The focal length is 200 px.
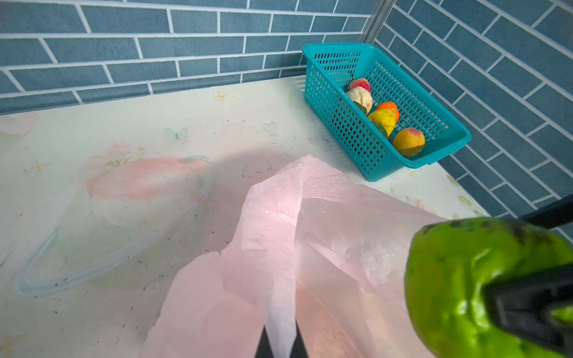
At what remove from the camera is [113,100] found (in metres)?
0.378

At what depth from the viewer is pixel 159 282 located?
0.262 metres

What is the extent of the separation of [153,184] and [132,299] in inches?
6.18

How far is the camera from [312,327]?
26.6cm

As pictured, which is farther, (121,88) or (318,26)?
(318,26)

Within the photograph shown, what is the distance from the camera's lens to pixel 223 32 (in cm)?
42.5

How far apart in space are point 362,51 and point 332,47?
0.389 feet

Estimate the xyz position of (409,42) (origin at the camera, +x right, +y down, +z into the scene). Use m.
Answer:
(0.371, -0.407, 0.574)

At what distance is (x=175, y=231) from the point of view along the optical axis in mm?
297

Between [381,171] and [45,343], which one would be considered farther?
[381,171]

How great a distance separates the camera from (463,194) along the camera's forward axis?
0.511 meters

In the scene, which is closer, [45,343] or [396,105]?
[45,343]

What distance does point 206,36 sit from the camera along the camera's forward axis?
1.355 feet

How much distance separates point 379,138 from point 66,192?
1.616 ft

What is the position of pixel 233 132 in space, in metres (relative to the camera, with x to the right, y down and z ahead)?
(-0.096, -0.121, 0.417)

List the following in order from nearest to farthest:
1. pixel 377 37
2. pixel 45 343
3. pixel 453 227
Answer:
1. pixel 453 227
2. pixel 45 343
3. pixel 377 37

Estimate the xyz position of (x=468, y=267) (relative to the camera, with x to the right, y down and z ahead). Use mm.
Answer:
(78, 28, 83)

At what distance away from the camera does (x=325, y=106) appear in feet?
1.531

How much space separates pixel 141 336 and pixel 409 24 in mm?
858

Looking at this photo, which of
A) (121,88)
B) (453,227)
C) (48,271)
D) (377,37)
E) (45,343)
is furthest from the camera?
(377,37)

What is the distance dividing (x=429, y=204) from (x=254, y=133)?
425mm

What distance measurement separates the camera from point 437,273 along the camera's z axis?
0.300ft

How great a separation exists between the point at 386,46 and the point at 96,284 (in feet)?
2.820
